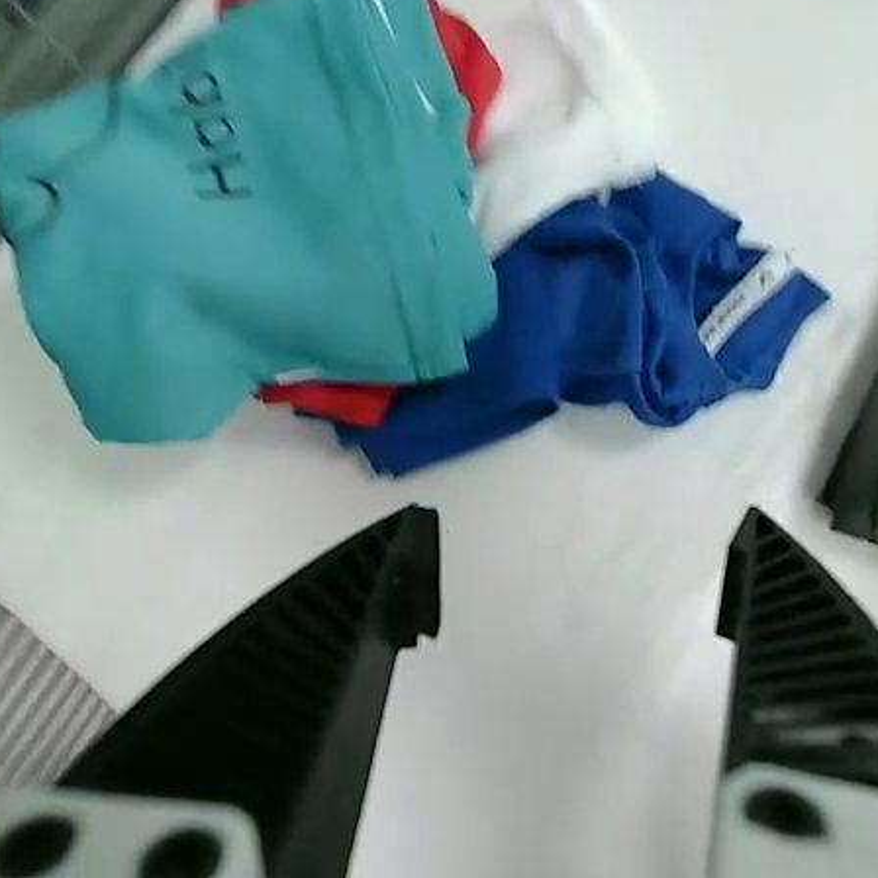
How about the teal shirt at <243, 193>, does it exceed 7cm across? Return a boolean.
true
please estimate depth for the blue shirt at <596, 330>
Estimated at 31.6cm.
